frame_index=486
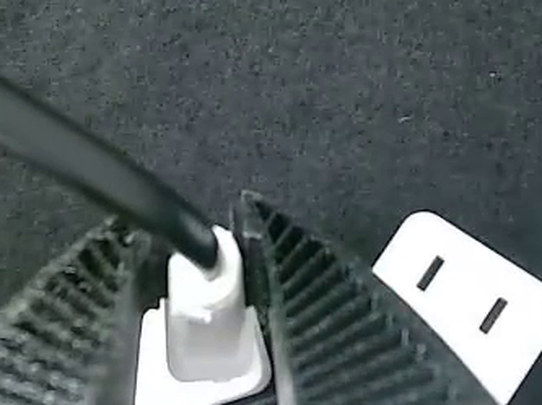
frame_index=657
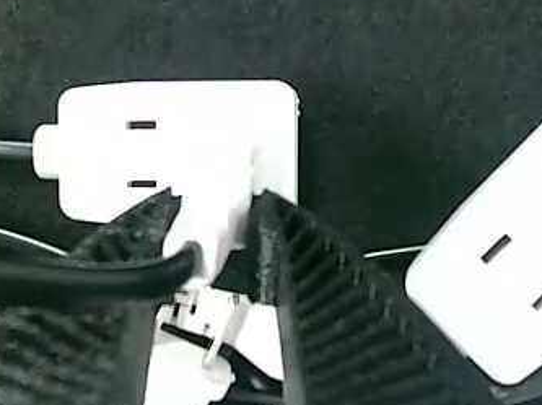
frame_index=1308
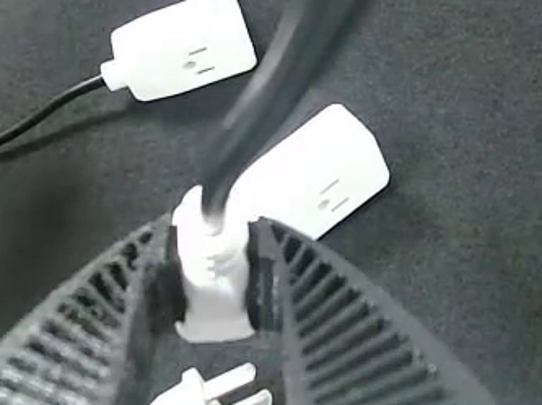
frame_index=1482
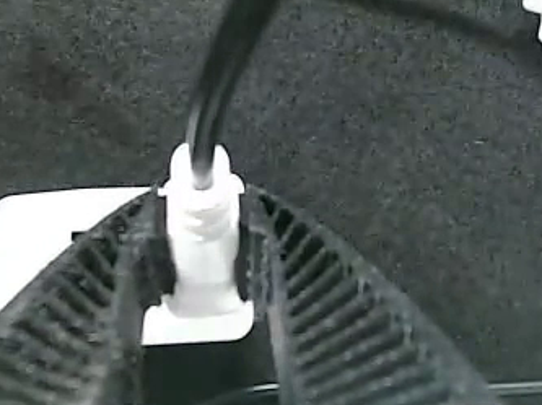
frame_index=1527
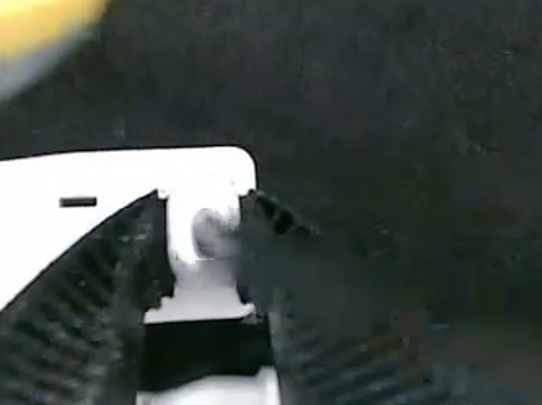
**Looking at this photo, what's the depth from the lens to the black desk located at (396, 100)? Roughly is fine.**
about 147 millimeters

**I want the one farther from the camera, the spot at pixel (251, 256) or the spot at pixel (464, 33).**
the spot at pixel (464, 33)

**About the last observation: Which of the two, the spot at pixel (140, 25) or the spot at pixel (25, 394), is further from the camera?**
the spot at pixel (140, 25)

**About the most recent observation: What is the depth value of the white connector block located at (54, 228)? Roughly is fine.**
about 128 millimeters

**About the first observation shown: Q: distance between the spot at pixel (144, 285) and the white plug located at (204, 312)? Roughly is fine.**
about 12 millimeters

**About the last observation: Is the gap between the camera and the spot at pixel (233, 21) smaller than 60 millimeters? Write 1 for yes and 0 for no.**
0

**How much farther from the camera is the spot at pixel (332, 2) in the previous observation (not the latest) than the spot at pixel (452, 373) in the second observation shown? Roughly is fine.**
83 millimeters

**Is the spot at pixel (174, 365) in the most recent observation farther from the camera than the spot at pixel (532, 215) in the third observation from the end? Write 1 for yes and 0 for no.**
0

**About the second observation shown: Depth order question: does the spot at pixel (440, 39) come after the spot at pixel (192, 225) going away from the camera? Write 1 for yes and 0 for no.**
1

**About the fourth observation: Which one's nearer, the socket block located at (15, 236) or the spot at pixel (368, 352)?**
the spot at pixel (368, 352)

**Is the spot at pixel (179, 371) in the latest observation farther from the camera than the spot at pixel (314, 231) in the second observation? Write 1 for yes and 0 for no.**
1

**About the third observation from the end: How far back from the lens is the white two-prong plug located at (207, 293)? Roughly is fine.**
about 126 millimeters

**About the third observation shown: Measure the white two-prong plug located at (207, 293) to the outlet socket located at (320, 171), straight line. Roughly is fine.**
about 102 millimeters

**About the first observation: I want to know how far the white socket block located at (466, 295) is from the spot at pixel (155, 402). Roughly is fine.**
about 58 millimeters

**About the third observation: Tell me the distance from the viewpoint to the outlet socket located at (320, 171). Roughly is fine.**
about 222 millimeters

